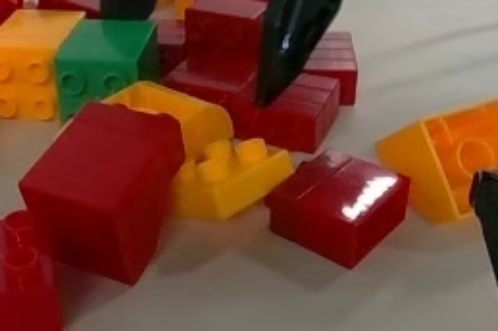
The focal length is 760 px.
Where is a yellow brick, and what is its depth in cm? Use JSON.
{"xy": [235, 176], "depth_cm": 23.2}
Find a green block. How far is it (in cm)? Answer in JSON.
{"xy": [102, 56], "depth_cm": 28.3}
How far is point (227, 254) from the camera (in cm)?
22.7
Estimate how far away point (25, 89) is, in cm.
30.0
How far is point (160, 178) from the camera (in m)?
0.229
